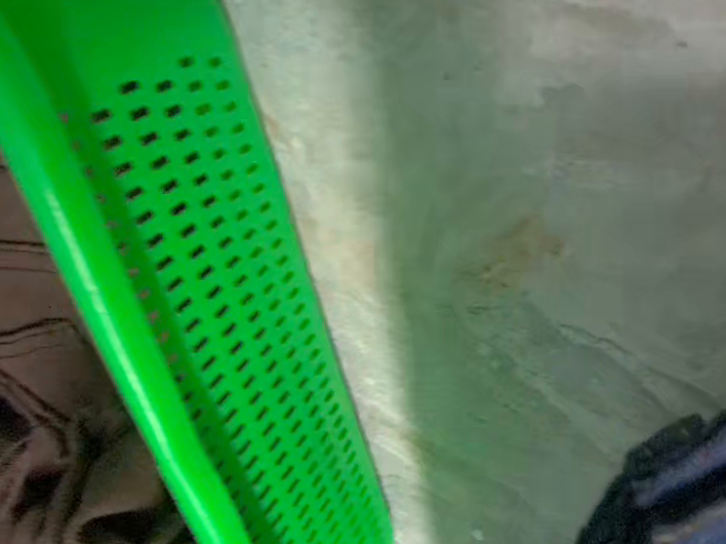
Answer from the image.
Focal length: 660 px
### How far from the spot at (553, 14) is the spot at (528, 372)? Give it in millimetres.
About 139 mm.

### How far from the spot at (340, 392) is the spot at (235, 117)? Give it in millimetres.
About 125 mm.

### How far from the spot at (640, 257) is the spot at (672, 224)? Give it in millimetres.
About 18 mm.

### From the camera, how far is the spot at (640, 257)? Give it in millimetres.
About 210 mm.

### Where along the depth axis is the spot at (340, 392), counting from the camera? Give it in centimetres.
About 32.5 cm.

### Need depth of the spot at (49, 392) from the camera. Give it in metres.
About 0.354 m.

